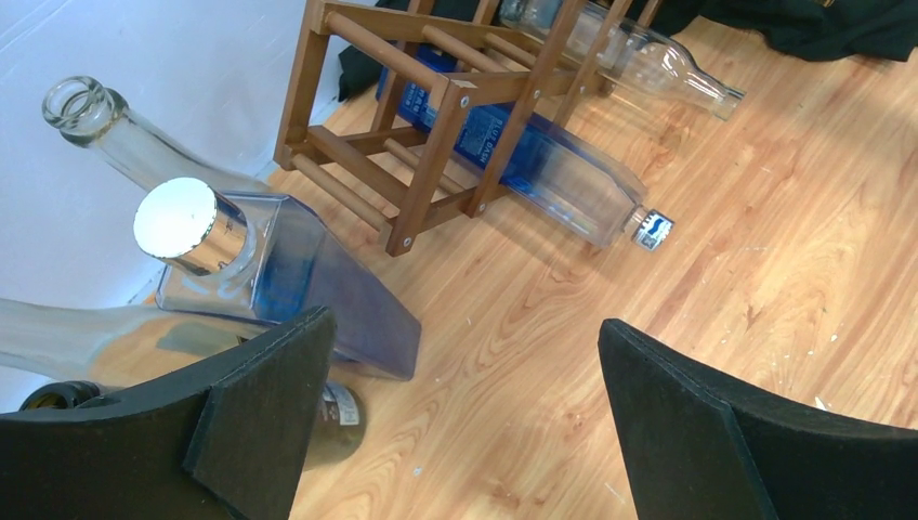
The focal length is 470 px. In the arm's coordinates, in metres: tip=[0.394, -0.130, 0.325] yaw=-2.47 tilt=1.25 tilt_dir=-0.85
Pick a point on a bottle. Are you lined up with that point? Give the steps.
Bottle: at (87, 111)
Going straight down, the gripper lands at: (515, 405)
Error right in the picture ~ -0.179 m
Error up in the picture ~ 0.103 m
Picture right, in the arm's axes = (cos(yaw), sin(yaw)) = (cos(-2.47), sin(-2.47)) = (-0.783, -0.622)
Picture up, in the arm's axes = (-sin(yaw), cos(yaw)) = (0.622, -0.783)
Move = error right * picture right + error up * picture up = -0.179 * (-0.783, -0.622) + 0.103 * (0.622, -0.783) = (0.204, 0.031) m
Goal = tip + move = (0.394, -0.130) + (0.204, 0.031) = (0.598, -0.099) m
Length of the move = sqrt(0.204**2 + 0.031**2) = 0.206 m
Lined up (within 0.02 m)? 0.206 >= 0.02, so no
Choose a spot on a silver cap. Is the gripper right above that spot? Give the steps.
Silver cap: at (189, 222)
Going straight down, the gripper lands at: (515, 405)
Error right in the picture ~ -0.103 m
Error up in the picture ~ 0.037 m
Picture right, in the arm's axes = (cos(yaw), sin(yaw)) = (cos(-2.47), sin(-2.47)) = (-0.783, -0.622)
Picture up, in the arm's axes = (-sin(yaw), cos(yaw)) = (0.622, -0.783)
Move = error right * picture right + error up * picture up = -0.103 * (-0.783, -0.622) + 0.037 * (0.622, -0.783) = (0.104, 0.035) m
Goal = tip + move = (0.394, -0.130) + (0.104, 0.035) = (0.498, -0.095) m
Length of the move = sqrt(0.104**2 + 0.035**2) = 0.110 m
Lined up (within 0.02 m)? 0.110 >= 0.02, so no
